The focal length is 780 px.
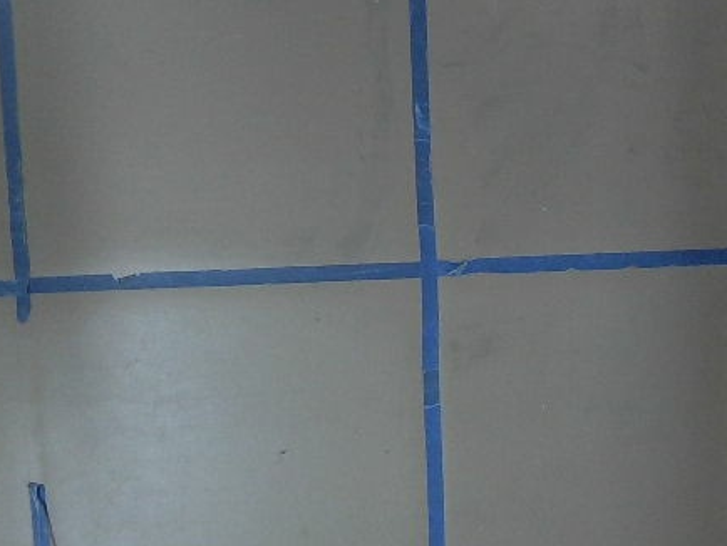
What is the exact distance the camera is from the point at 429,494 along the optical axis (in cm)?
48.0

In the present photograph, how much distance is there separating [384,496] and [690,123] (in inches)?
11.57

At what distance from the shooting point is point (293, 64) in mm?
469

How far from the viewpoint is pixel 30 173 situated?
0.481 meters

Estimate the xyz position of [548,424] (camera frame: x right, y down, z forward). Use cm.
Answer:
(11.5, 9.4, 47.4)

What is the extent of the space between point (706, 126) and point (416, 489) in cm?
28.2

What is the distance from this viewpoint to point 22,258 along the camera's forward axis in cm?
48.4

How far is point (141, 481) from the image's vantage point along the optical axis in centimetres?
48.9

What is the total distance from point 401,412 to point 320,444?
2.12 inches

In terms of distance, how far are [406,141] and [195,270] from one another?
149mm

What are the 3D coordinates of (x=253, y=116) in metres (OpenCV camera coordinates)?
(-0.065, -0.093, 0.472)

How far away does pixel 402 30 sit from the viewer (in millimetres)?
464

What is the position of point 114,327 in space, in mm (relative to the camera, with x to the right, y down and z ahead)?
(-151, 33, 484)

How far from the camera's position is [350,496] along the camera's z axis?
483mm

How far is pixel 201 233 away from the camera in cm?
47.8

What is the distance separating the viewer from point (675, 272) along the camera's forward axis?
46.4 centimetres

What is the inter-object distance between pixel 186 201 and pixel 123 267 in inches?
2.19

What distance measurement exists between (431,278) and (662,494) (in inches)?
7.83
